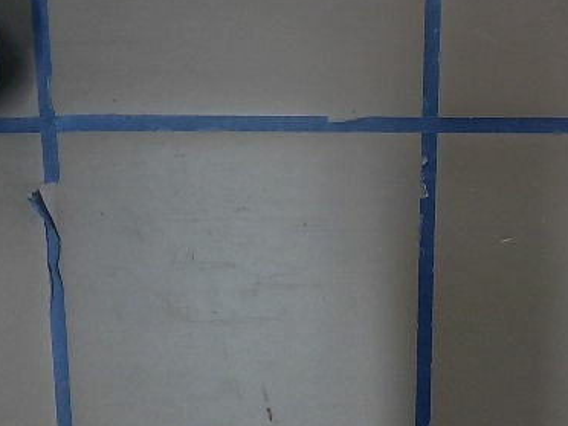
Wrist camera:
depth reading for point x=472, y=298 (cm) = 45.3
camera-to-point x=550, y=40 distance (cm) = 42.0
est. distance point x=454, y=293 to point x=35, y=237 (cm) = 27.3
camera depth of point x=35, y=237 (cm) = 47.6
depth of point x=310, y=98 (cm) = 44.2
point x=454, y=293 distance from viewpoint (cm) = 45.3
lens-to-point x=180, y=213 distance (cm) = 46.4
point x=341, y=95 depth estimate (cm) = 44.0
